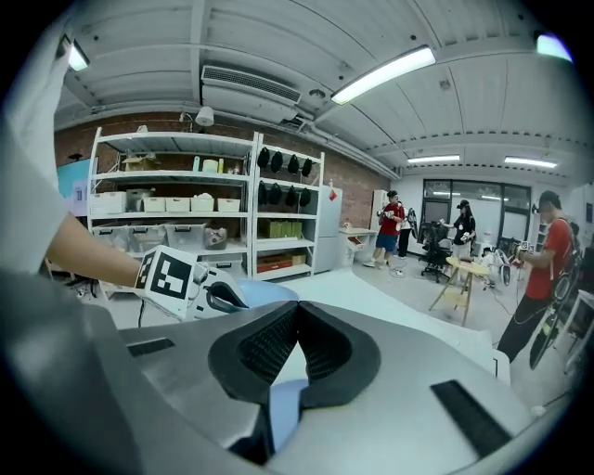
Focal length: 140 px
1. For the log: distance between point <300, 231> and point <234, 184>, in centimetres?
128.1
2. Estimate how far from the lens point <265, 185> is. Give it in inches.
68.5
